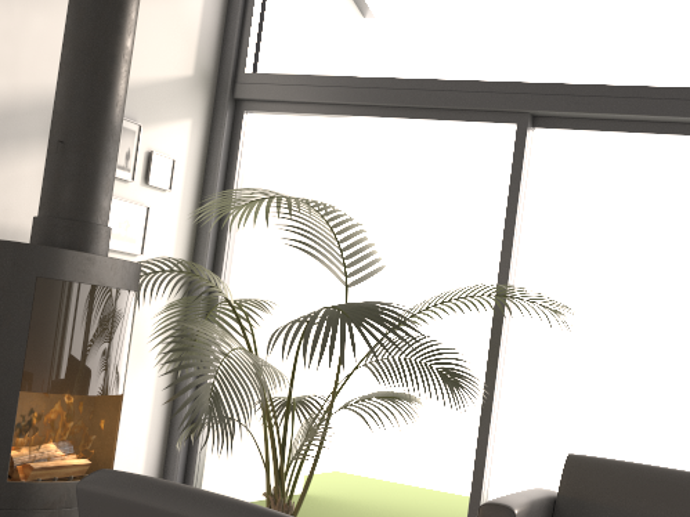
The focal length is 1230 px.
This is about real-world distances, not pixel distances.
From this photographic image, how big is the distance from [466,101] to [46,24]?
80.0 inches

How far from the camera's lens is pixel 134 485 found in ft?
8.49

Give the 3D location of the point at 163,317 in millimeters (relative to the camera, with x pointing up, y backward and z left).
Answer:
(-279, -5773, 861)

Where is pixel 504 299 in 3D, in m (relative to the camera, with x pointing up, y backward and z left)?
(-0.19, -5.80, -0.74)

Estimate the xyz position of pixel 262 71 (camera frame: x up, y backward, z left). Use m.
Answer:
(1.01, -6.57, 0.45)

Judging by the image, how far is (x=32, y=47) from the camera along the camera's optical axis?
4989 millimetres

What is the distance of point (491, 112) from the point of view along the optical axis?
19.4 ft

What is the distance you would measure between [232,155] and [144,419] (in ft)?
4.76

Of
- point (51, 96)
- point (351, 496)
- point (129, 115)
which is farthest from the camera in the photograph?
point (351, 496)

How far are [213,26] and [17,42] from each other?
162cm

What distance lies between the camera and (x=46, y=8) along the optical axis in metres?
5.05

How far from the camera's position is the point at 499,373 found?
229 inches

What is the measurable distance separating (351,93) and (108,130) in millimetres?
1979

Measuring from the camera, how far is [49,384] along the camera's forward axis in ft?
13.7

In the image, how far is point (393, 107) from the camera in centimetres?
611

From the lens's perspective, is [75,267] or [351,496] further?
[351,496]

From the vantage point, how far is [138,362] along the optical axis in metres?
5.99

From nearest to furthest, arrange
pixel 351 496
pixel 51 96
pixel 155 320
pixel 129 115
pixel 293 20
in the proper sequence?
pixel 51 96
pixel 129 115
pixel 155 320
pixel 293 20
pixel 351 496

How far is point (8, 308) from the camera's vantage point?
13.3ft

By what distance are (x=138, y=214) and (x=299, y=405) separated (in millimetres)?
1191

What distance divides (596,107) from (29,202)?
8.46 ft

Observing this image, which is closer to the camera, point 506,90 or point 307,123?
point 506,90

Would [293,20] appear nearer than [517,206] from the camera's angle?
No
